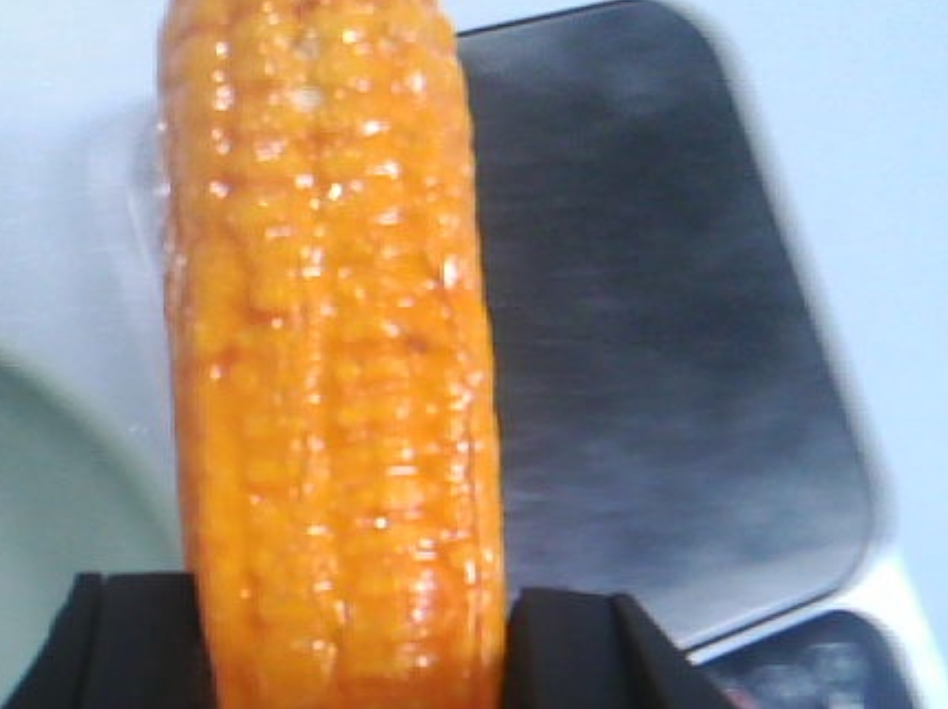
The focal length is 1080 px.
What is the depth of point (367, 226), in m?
0.102
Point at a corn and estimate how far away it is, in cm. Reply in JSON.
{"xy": [323, 299], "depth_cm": 10.0}
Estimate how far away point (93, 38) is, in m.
0.254
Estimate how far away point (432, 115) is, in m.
0.107
